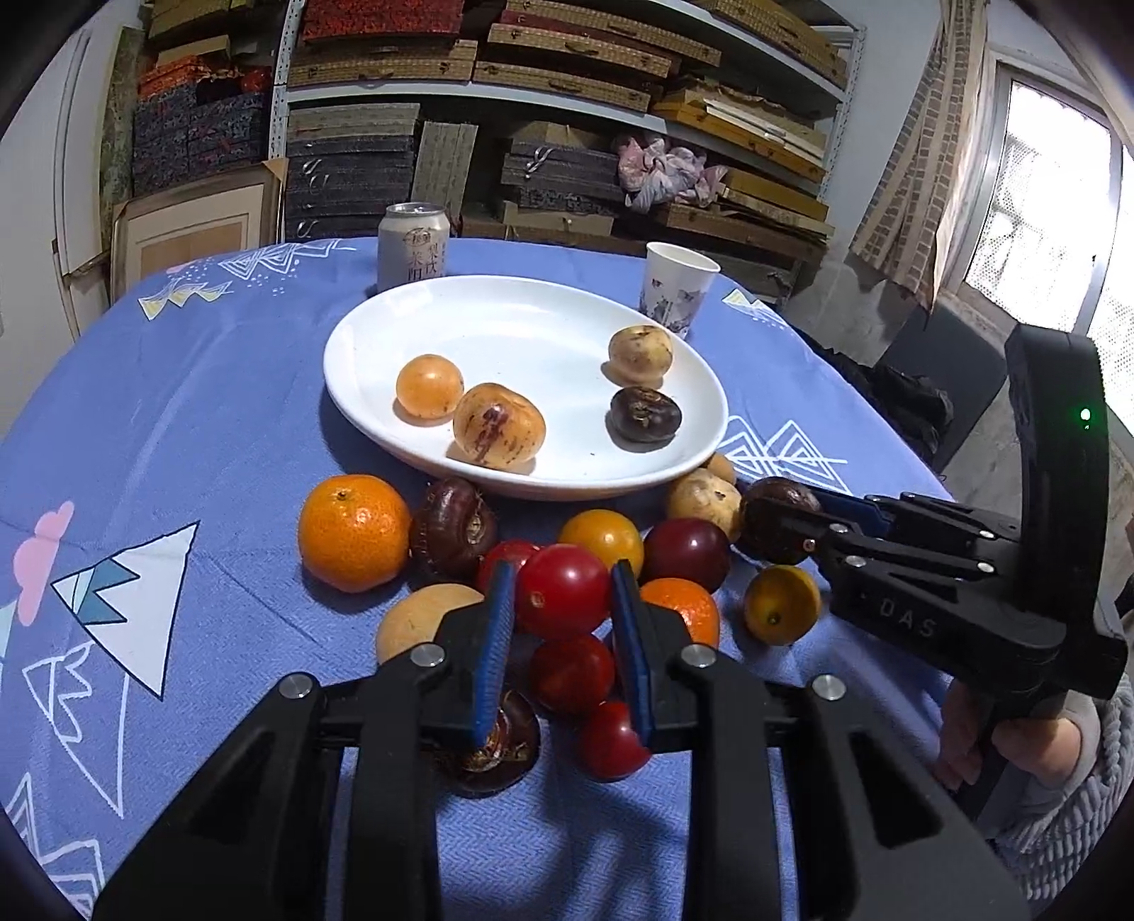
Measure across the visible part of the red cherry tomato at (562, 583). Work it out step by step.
Physical span ≈ 2.7 cm
Edge pixels: (562, 544), (562, 637)
Span in the image = 637 - 544 = 93 px
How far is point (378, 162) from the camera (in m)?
0.950
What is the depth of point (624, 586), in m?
0.107
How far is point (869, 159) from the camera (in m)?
1.012
